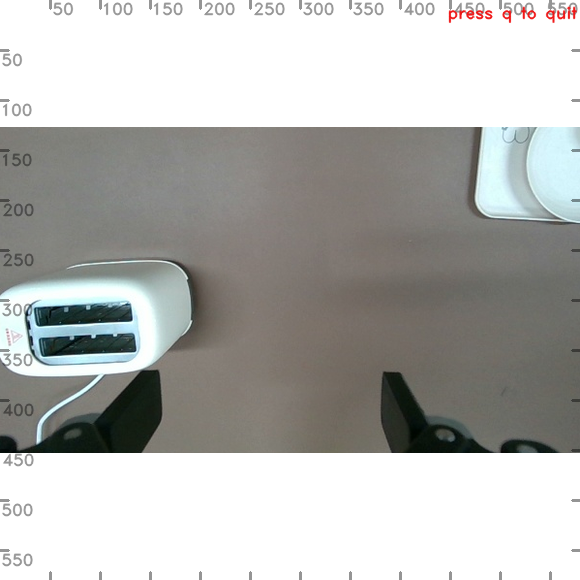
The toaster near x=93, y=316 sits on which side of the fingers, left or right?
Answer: left
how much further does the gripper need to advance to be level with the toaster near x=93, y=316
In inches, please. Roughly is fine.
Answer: about 14 inches
